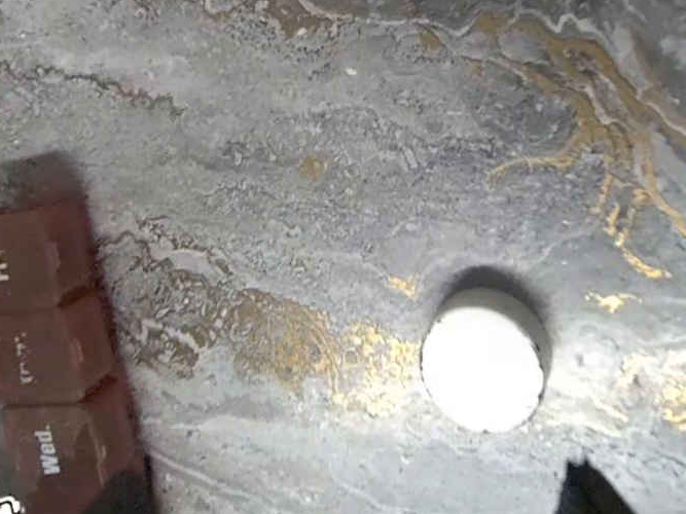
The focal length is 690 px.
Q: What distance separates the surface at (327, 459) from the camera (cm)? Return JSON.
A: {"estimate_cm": 22}
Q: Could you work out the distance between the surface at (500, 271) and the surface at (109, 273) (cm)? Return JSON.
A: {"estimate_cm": 13}
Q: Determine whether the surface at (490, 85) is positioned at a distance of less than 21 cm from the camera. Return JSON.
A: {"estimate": true}
